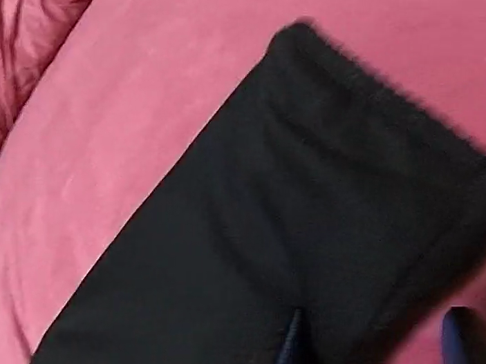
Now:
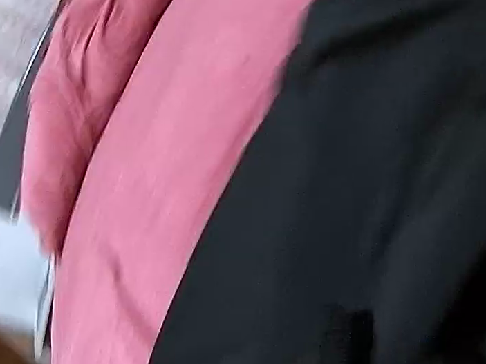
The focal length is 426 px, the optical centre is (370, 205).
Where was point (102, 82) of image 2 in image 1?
[36, 39]
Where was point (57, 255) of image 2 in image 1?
out of view
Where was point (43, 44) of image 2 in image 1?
out of view
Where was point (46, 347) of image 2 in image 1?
out of view
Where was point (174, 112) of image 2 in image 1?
[114, 155]
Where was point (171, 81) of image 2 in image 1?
[114, 84]
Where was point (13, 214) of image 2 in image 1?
out of view
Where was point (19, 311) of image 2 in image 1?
out of view
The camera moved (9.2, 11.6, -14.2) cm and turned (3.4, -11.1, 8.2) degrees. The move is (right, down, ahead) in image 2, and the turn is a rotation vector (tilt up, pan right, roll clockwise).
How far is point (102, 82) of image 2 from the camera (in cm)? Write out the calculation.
In image 1: (36, 39)
Lens distortion: too large to triangulate
Depth ≈ 100.7 cm
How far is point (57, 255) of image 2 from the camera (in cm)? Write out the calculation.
In image 1: out of view, so can't triangulate
Depth ≈ 106.8 cm
